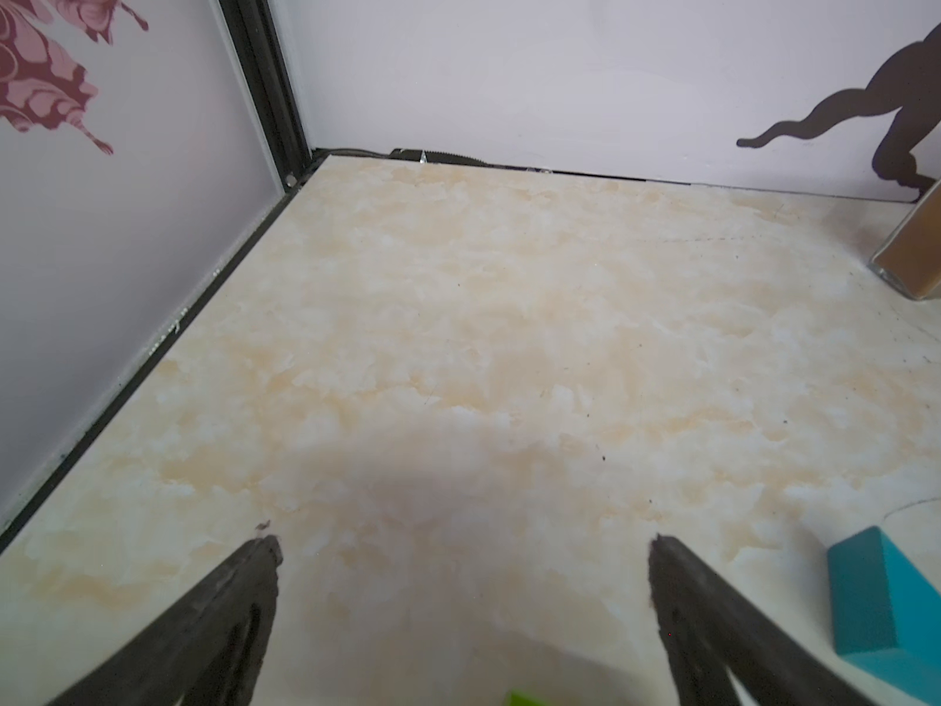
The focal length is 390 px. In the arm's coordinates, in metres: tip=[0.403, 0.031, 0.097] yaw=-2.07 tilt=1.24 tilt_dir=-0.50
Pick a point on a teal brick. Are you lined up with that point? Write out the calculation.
Teal brick: at (904, 636)
Spot straight below the gripper: (457, 631)
Gap right in the image ≈ 0.147 m
Gap up in the image ≈ -0.006 m
Image right, in the arm's axes = (cos(yaw), sin(yaw)) = (cos(-2.07), sin(-2.07)) = (-0.479, -0.878)
Image up, in the arm's axes = (-sin(yaw), cos(yaw)) = (0.878, -0.479)
Move = gap right × image right + gap up × image up = 0.147 × (-0.479, -0.878) + (-0.006) × (0.878, -0.479) = (-0.076, -0.126) m
Target = tip + move = (0.403, 0.031) + (-0.076, -0.126) = (0.327, -0.095) m
Distance to move = √((-0.076)² + (-0.126)²) = 0.147 m
Lined up (within 0.02 m)? 0.147 ≥ 0.02, so no
